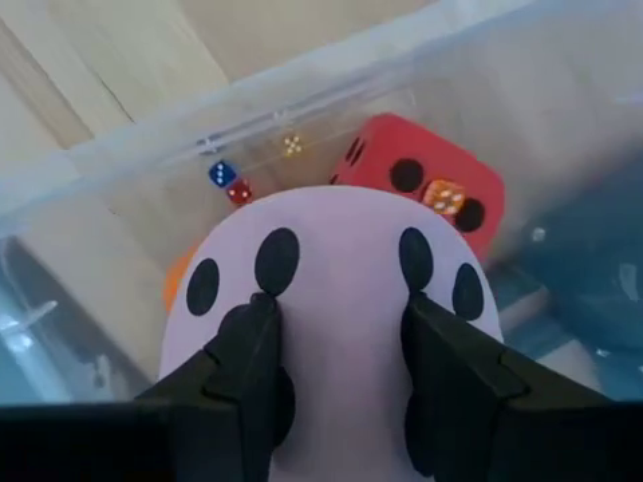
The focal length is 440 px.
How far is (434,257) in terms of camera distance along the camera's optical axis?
0.116m

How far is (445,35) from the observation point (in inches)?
10.78

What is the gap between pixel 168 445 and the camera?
3.7 centimetres

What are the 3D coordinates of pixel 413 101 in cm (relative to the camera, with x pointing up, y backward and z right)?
(9.1, -28.4, 5.9)

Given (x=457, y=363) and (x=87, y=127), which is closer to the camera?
(x=457, y=363)

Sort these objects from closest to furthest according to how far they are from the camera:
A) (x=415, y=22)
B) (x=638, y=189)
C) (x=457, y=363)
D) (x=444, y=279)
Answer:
(x=457, y=363)
(x=444, y=279)
(x=415, y=22)
(x=638, y=189)

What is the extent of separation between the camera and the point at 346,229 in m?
0.111

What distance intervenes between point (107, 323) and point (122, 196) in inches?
3.96

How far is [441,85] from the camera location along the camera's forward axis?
0.282 meters

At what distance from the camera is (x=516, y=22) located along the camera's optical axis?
0.897 feet

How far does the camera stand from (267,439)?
3.28 inches

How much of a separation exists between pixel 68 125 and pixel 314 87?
6.40 inches

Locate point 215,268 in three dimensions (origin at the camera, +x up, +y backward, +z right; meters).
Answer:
(-0.008, -0.128, -0.032)

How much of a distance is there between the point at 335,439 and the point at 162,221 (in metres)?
0.245

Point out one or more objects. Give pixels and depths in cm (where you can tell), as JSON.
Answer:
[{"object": "clear container", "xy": [78, 213]}, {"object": "pale pink die", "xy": [332, 289], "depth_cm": 9.9}]

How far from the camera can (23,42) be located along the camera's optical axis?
0.262m

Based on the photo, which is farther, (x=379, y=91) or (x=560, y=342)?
(x=560, y=342)

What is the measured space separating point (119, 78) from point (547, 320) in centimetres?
33.4
